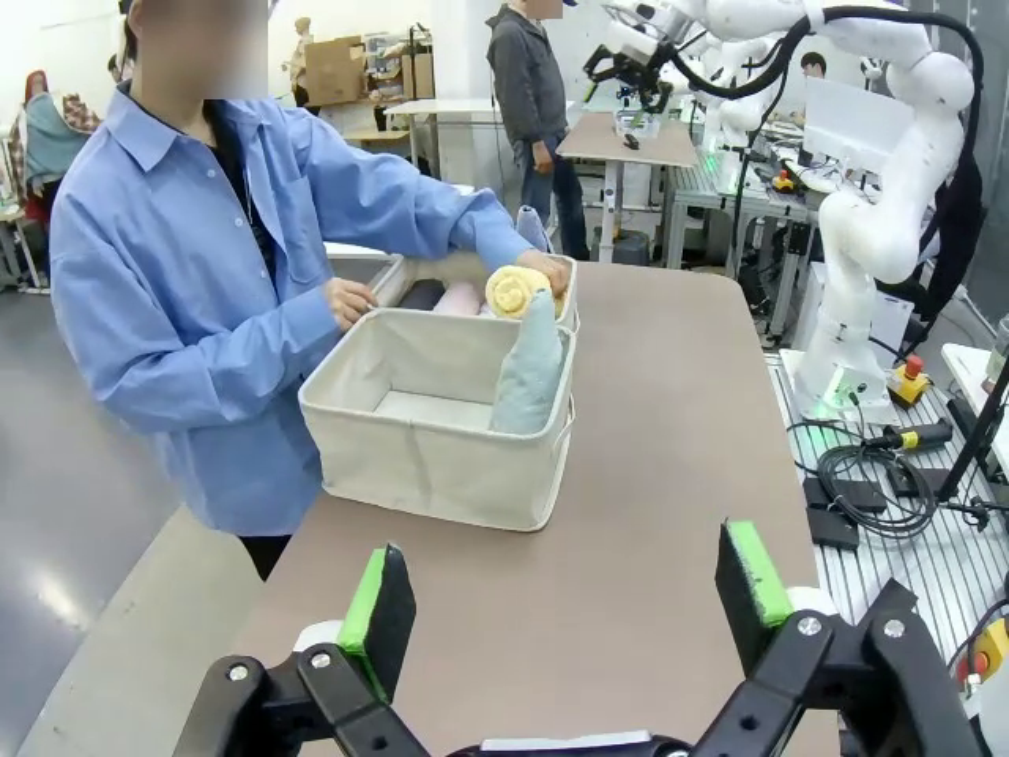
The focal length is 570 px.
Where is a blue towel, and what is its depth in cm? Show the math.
Position in the image: (533, 363)
Edge pixels: (507, 357), (562, 371)
Size in pixels = sqrt((562 - 507)^2 + (371 - 357)^2) = 57 px
Physical size: about 6.5 cm
Depth = focal length * physical size / size in pixels = 570 * 6.5 / 57 = 65.0 cm
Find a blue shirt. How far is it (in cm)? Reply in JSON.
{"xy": [197, 350], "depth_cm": 56.1}
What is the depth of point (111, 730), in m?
1.07
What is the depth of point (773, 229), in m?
2.62
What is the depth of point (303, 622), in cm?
52.2
